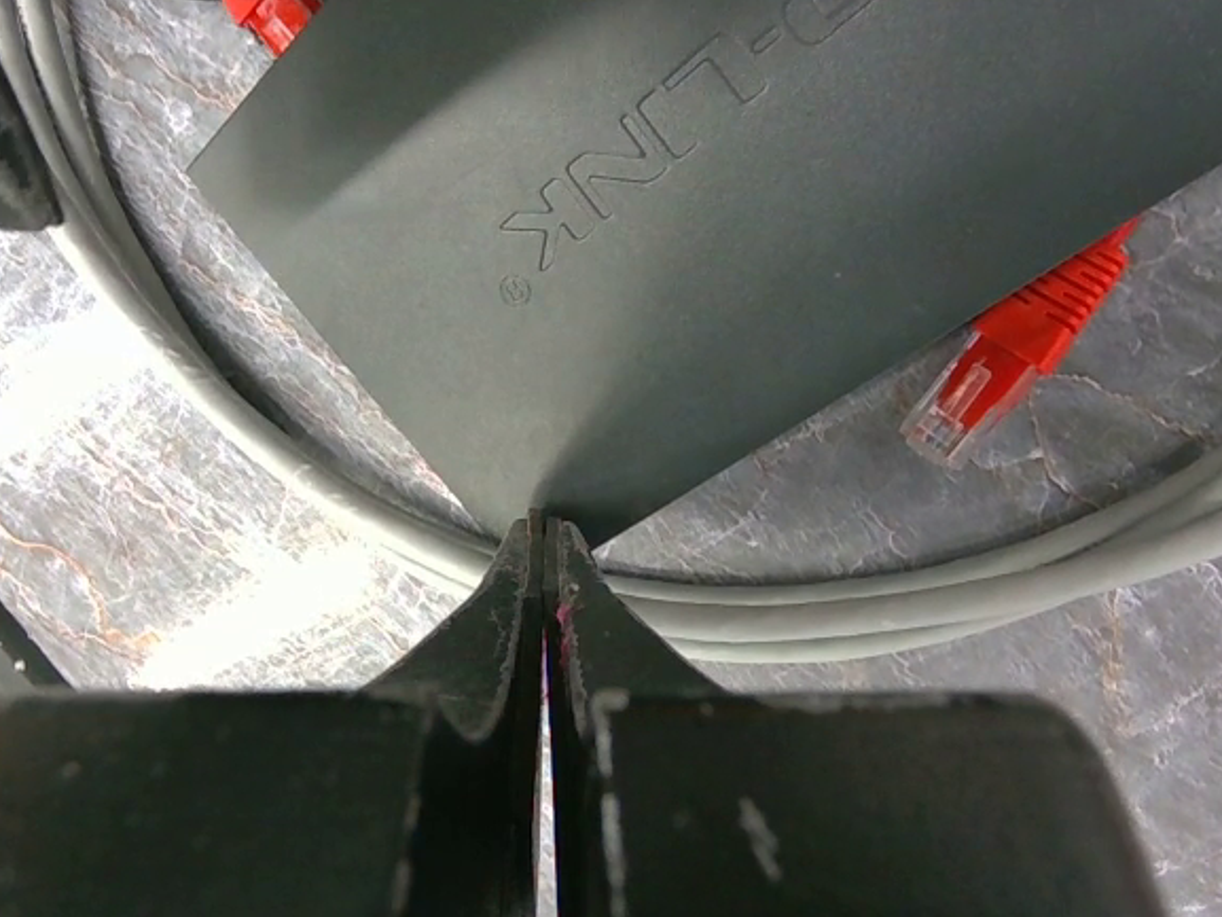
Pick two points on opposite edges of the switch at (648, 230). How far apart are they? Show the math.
Physical size ≈ 13.8 cm
Endpoints: (234, 230), (1110, 230)
Size in the image = 1110 − 234 = 876 px
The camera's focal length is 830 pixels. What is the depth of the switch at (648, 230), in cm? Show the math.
Depth = focal length × physical size / size in the image = 830 × 13.8 / 876 = 13.1 cm
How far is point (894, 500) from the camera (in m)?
0.162
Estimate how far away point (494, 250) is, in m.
0.136
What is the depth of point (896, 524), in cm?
16.4
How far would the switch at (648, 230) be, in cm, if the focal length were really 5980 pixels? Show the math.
Depth = focal length × physical size / size in the image = 5980 × 13.8 / 876 = 94.2 cm
